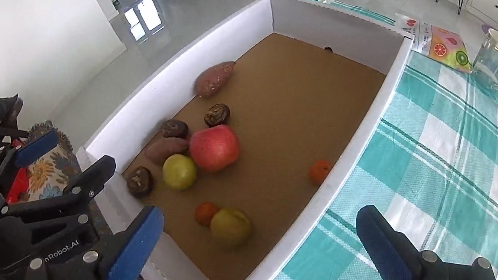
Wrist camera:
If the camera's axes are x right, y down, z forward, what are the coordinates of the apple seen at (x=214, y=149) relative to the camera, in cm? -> (-5.5, 1.1, 28.7)
